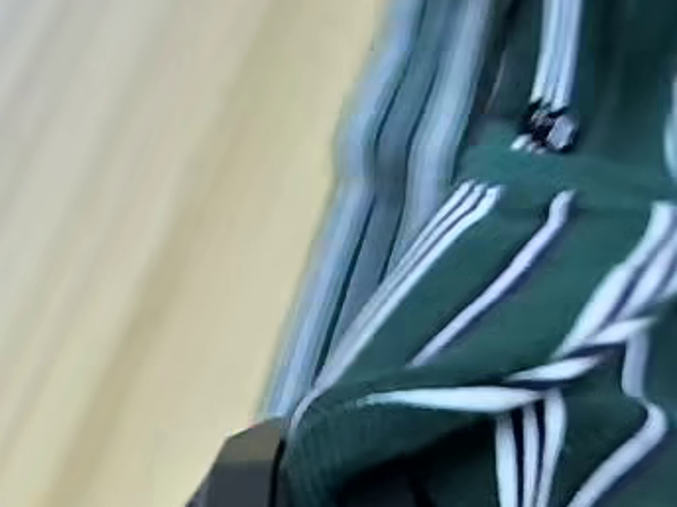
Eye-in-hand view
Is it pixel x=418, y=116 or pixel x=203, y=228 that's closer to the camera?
Should be pixel x=418, y=116.
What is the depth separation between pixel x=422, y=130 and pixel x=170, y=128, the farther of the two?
Looks like 11.2 cm.
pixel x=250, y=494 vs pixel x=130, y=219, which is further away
It would be pixel x=130, y=219.
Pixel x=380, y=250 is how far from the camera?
25.0 cm or so.
